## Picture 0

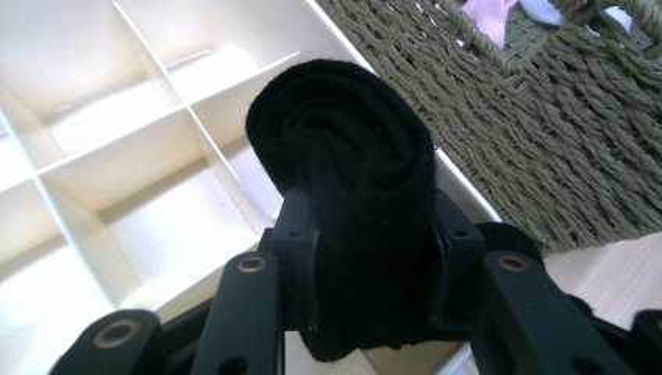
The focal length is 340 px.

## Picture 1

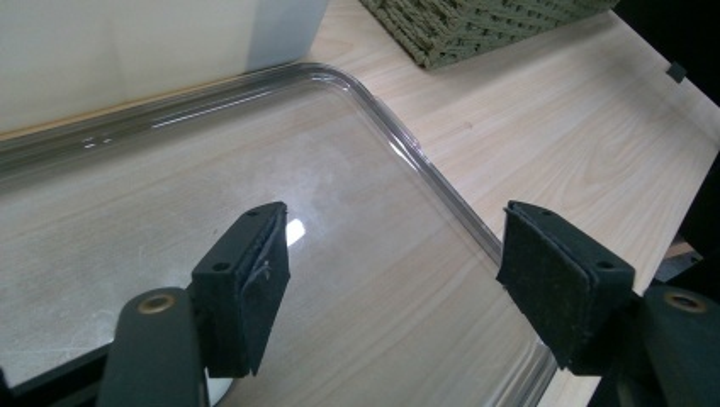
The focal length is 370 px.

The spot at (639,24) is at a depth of 19 inches.
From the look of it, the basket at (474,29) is 10 inches from the camera.
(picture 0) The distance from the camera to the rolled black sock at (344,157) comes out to 3 inches.
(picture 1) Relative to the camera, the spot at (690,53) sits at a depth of 18 inches.
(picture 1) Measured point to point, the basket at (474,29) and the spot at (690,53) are 16 inches apart.
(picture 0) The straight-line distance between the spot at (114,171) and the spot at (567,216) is 8 inches.
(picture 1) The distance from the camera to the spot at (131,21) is 5 inches.
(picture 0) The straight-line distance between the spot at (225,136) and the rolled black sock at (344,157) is 4 inches.
